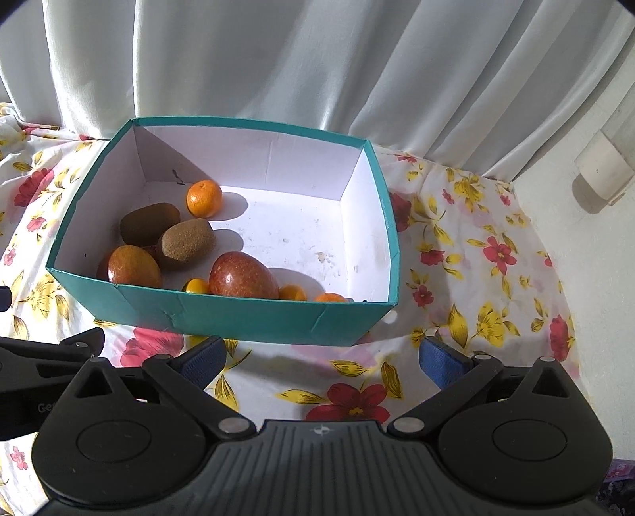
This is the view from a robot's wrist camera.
* **farther of the point at (530, 171) and the point at (231, 454):** The point at (530, 171)
* **distance from camera to the point at (420, 324):** 33.3 centimeters
* **depth at the point at (427, 409):** 6.1 centimeters
* **more remote of the point at (168, 418) and the point at (571, 243):** The point at (571, 243)
* **camera depth of the point at (206, 177):** 35.6 centimeters
